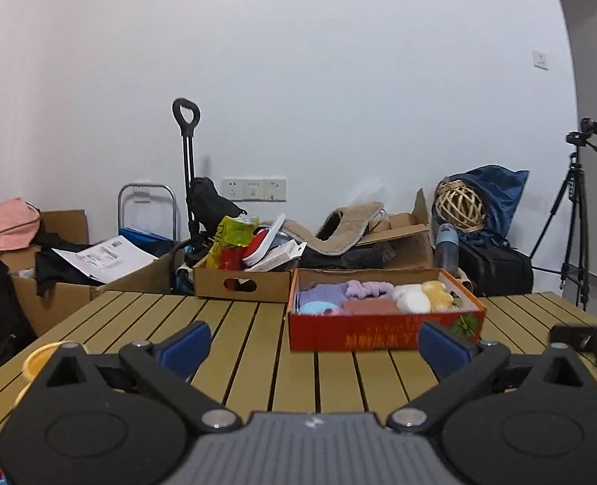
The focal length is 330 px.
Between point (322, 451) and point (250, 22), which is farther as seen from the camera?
point (250, 22)

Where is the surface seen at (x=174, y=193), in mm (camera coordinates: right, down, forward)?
(-522, -206, 1289)

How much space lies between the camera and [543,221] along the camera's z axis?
1.20 m

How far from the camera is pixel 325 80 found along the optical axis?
116.3 centimetres

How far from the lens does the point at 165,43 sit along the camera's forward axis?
3.804 ft

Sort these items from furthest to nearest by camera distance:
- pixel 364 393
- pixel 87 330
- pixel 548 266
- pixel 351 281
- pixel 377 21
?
pixel 548 266 > pixel 377 21 > pixel 351 281 > pixel 87 330 > pixel 364 393

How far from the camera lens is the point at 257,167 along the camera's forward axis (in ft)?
4.11

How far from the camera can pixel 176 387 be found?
7.1cm

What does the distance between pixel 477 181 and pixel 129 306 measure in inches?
45.57

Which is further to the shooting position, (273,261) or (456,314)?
(273,261)

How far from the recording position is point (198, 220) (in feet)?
3.51

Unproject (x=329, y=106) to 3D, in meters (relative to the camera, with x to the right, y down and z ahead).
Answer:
(0.116, -0.527, 1.184)

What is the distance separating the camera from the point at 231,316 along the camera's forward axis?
630 millimetres

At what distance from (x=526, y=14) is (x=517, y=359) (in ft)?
5.86

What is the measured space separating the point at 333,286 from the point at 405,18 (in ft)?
3.81

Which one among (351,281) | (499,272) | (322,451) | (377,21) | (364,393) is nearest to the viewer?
(322,451)

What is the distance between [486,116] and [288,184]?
2.908ft

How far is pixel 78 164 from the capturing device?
1.29 m

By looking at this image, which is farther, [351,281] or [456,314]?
[351,281]

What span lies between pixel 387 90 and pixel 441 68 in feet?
0.87

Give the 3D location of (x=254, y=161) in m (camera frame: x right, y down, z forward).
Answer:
(-0.173, -0.318, 1.249)

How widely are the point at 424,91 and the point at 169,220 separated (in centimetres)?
117.3

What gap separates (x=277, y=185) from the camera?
1.26m
